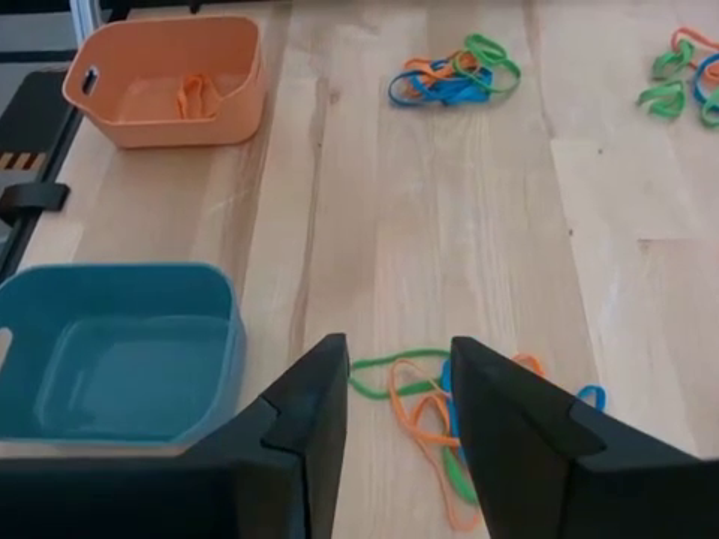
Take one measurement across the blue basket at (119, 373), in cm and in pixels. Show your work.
Actual span ≈ 11.1 cm
Edges: (95, 265), (95, 442)
Apparent span = 442 - 265 = 177 px
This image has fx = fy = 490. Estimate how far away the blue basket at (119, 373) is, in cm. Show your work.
Distance from the camera = focal length · actual span / apparent span = 490 · 11.1 / 177 = 30.7 cm
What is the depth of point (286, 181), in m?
0.39
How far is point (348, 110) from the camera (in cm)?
42.9
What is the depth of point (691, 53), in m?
0.42
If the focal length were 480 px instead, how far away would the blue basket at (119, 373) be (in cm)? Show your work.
Distance from the camera = focal length · actual span / apparent span = 480 · 11.1 / 177 = 30.1 cm
